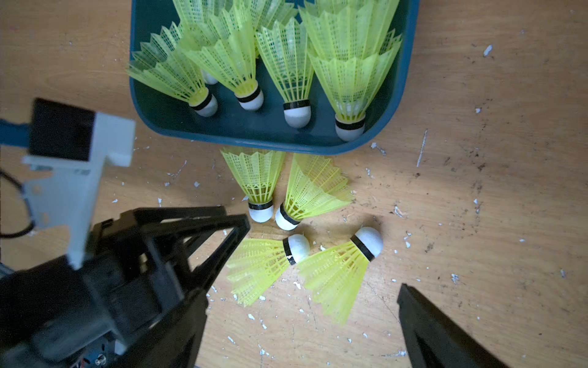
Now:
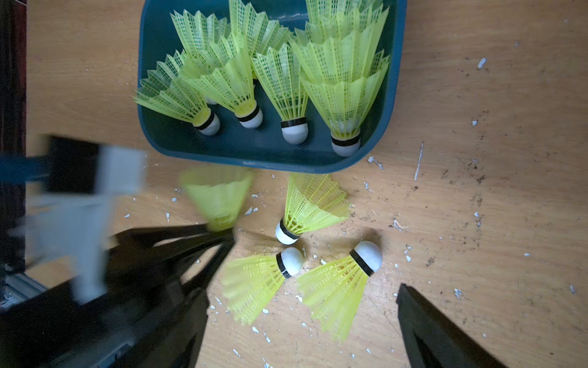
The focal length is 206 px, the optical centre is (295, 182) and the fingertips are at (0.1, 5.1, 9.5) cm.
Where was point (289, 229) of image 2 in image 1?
[290, 214]
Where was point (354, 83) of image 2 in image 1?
[366, 61]
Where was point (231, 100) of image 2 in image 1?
[232, 78]
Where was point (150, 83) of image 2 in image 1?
[144, 57]
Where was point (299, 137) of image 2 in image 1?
[302, 120]
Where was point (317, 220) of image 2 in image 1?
[320, 204]
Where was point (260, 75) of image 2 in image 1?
[264, 52]
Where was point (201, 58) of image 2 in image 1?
[199, 32]
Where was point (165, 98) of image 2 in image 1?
[161, 72]
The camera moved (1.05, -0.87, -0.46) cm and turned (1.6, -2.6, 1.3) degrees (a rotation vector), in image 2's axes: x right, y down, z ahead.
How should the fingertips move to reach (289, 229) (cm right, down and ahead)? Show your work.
Match in image 1: (290, 214)
Lens distortion: small
Corrected for the turn = (290, 214) rotated by (-1.6, 2.6, -1.3) degrees = (300, 220)
Shift in x = 300 − 289 = 11 px
Pixels from centre = 300 − 295 = 5 px
Depth = (focal length × move right − pixels from centre × move ahead) ÷ shift = (206 × 1.05 − 5 × (-0.46)) ÷ 11 = (216.3 − (-2.3)) ÷ 11 = 218.6 ÷ 11 = 19.9 cm
Right of the camera ≈ -0.6 cm
Down from the camera ≈ 4.2 cm
From the fingertips = (right, down, depth) − fingertips = (-0.6, 4.2, 19.9) − (0.1, 5.1, 9.5) = (-0.7, -0.9, 10.4) cm
Between the fingers? no
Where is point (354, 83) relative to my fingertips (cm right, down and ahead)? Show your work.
Match in image 1: (366, 61)
Lens distortion: small
Corrected for the turn = (366, 61) rotated by (-1.6, 2.6, -1.3) degrees = (373, 65)
Shift in x = 373 − 354 = 19 px
Pixels from centre = 373 − 295 = 78 px
Depth = (focal length × move right − pixels from centre × move ahead) ÷ shift = (206 × 1.05 − 78 × (-0.46)) ÷ 19 = (216.3 − (-35.88)) ÷ 19 = 252.18 ÷ 19 = 13.3 cm
Right of the camera ≈ 3.8 cm
Down from the camera ≈ -5.9 cm
From the fingertips = (right, down, depth) − fingertips = (3.8, -5.9, 13.3) − (0.1, 5.1, 9.5) = (3.7, -11.0, 3.8) cm
Between the fingers? no
